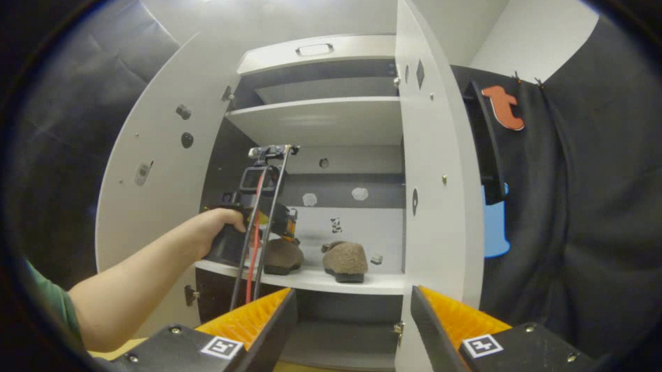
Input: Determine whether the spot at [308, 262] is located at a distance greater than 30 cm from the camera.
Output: yes
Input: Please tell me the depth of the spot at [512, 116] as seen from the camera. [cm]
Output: 70.3 cm
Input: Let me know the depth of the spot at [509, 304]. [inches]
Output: 21.0 in
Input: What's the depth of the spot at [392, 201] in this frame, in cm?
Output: 65.9 cm
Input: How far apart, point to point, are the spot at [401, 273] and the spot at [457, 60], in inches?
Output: 92.6 in
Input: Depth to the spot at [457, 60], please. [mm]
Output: 1690 mm
